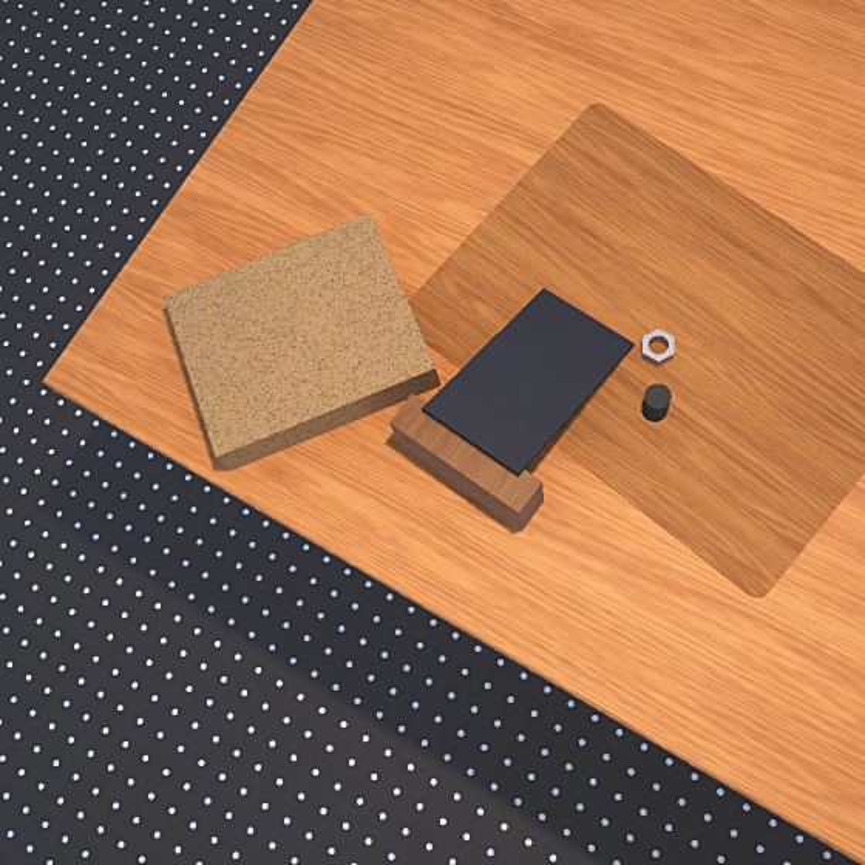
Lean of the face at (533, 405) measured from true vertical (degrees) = 68
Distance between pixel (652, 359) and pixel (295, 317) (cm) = 30.1
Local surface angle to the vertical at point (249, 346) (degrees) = 90
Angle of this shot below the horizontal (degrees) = 71
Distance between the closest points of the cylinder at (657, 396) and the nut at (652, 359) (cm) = 2.7
